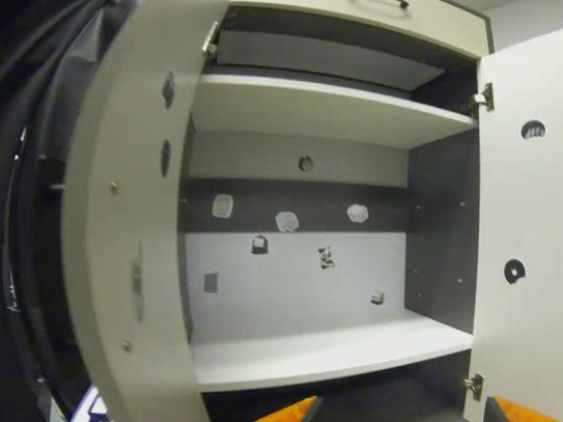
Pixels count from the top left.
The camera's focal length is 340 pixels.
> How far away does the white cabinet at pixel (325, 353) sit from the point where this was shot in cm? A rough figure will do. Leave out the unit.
48
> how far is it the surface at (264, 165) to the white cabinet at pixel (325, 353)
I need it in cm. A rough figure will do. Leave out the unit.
43
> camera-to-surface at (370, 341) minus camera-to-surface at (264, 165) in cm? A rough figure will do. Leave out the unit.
-18
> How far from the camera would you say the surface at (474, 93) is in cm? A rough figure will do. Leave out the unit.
52
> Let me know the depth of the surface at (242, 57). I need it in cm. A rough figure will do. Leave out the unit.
66
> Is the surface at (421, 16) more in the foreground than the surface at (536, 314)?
no
